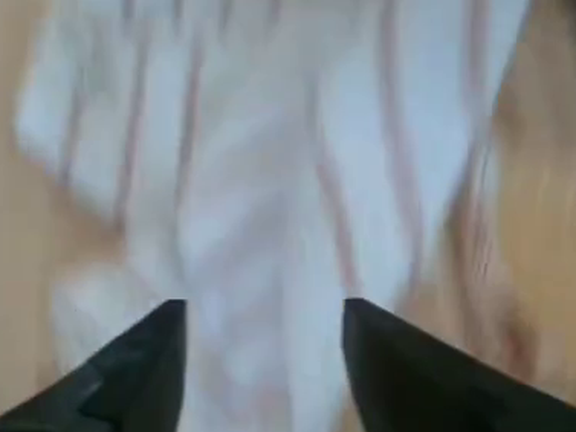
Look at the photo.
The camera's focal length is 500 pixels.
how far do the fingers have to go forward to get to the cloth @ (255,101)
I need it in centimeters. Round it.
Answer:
25
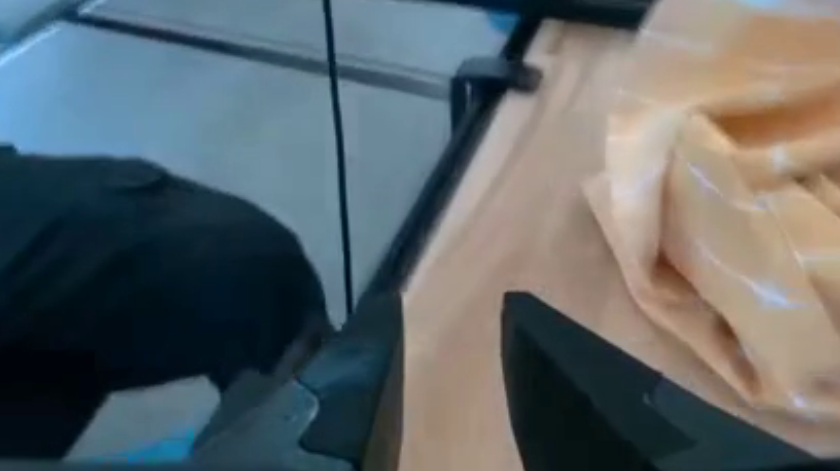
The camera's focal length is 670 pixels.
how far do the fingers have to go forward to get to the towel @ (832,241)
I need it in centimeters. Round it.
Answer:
13
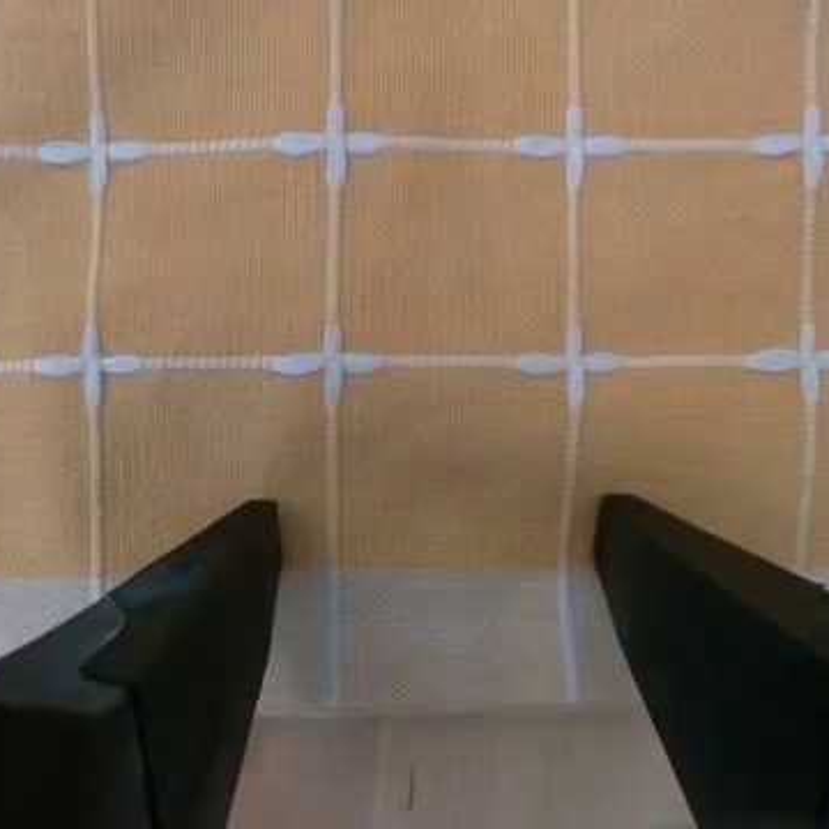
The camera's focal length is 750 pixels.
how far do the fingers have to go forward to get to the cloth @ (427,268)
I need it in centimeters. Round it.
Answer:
1
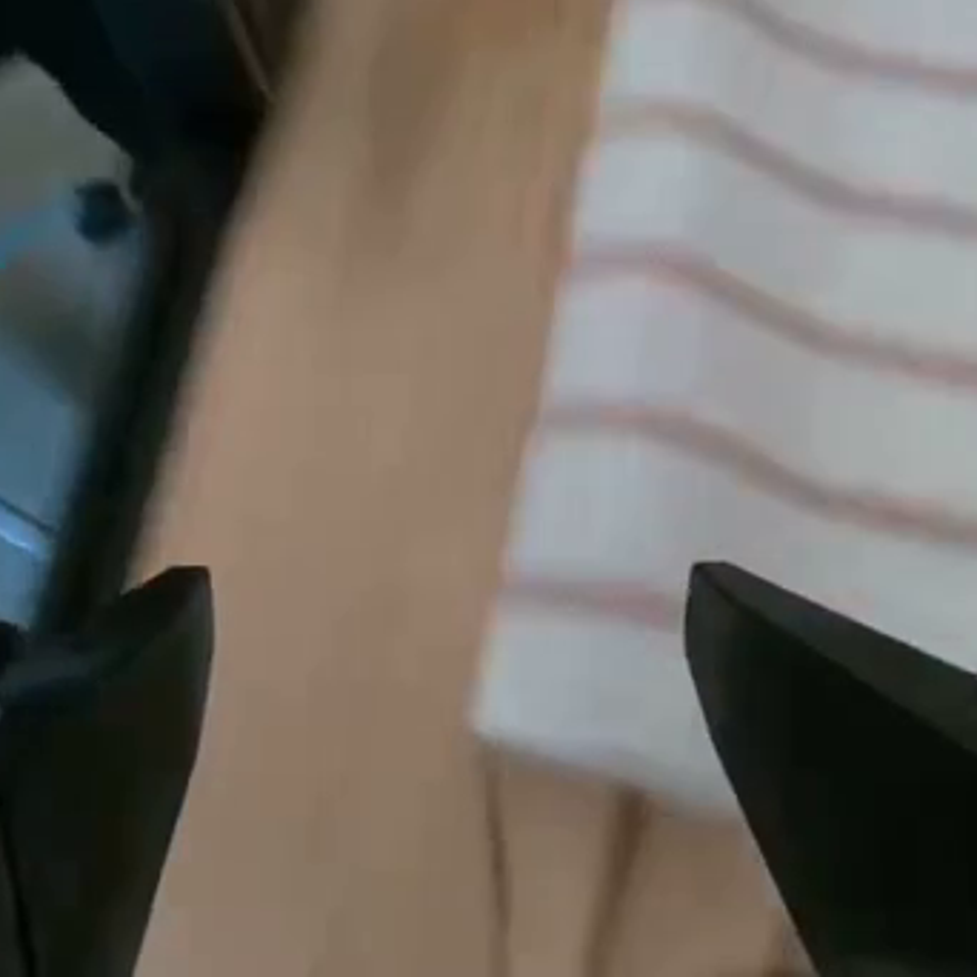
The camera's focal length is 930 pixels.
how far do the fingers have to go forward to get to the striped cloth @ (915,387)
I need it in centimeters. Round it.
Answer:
8
